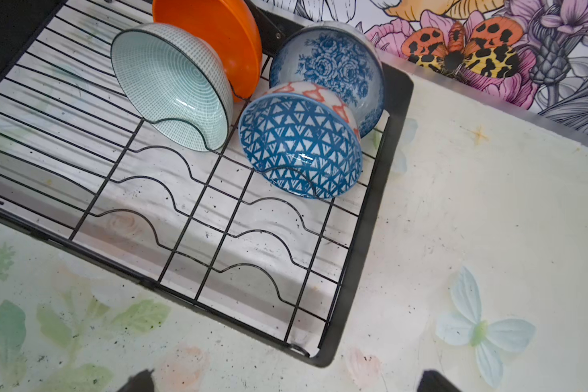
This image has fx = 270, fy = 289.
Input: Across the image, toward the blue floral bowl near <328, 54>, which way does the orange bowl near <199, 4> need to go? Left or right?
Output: Right
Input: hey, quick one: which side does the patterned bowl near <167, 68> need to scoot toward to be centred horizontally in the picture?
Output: Right
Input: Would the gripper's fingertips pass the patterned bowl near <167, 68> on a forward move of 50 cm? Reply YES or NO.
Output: YES
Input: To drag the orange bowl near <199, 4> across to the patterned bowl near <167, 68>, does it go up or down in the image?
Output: Down
